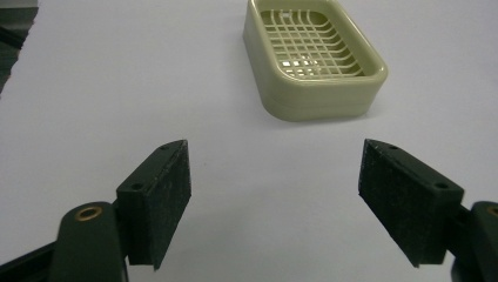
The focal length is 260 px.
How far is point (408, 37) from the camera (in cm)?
26.9
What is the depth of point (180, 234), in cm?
13.1
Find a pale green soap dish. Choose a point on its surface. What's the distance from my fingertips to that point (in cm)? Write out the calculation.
Where the fingertips would meet: at (270, 158), depth: about 11.4 cm
Pale green soap dish: at (321, 68), depth: about 19.6 cm
Forward = object depth - fingertip depth = 19.6 - 11.4 = 8.2 cm
Right of the fingertips: about 4.6 cm
Down from the fingertips: about -6.3 cm
Straight-line distance = sqrt(forward^2 + right^2 + down^2) = sqrt(8.2^2 + 4.6^2 + (-6.3)^2) = 11.3 cm
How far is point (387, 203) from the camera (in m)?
0.08
